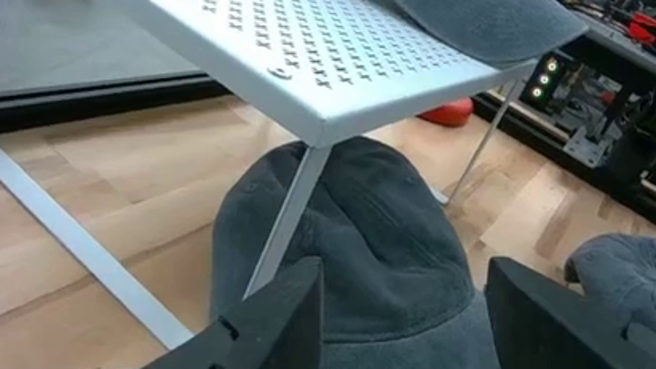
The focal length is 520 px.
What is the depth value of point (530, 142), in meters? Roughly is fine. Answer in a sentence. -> The camera is separated from point (530, 142) by 0.65m.
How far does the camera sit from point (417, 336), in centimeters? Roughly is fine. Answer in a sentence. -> Point (417, 336) has a depth from the camera of 26cm.
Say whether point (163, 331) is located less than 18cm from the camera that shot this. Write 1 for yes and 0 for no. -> 0
